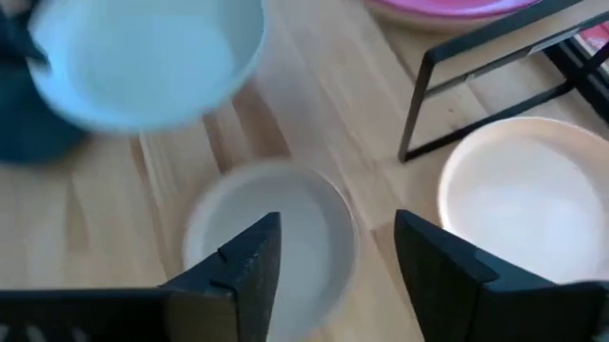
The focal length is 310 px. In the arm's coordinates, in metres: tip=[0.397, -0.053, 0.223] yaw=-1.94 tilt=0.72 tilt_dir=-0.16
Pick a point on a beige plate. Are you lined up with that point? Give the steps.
Beige plate: at (309, 237)
Where the gripper would land if it went straight down: (360, 261)
Gap right in the picture: about -0.053 m
Gap up in the picture: about 0.026 m
Picture right, in the arm's axes = (cos(yaw), sin(yaw)) = (cos(-1.94), sin(-1.94)) = (-0.361, -0.933)
Picture up, in the arm's axes = (-sin(yaw), cos(yaw)) = (0.933, -0.361)
Move = gap right * picture right + gap up * picture up = -0.053 * (-0.361, -0.933) + 0.026 * (0.933, -0.361) = (0.043, 0.040) m
New position = tip + move = (0.397, -0.053) + (0.043, 0.040) = (0.440, -0.013) m
Length of the move = sqrt(0.043^2 + 0.040^2) = 0.059 m
Lined up (within 0.02 m)? 0.059 >= 0.02, so no
